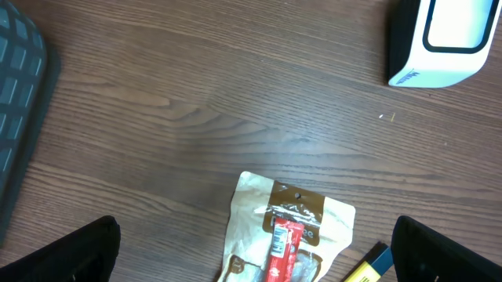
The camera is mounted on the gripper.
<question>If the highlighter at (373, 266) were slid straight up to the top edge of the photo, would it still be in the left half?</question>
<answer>no</answer>
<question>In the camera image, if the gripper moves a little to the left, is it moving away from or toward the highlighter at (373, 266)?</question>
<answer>away from</answer>
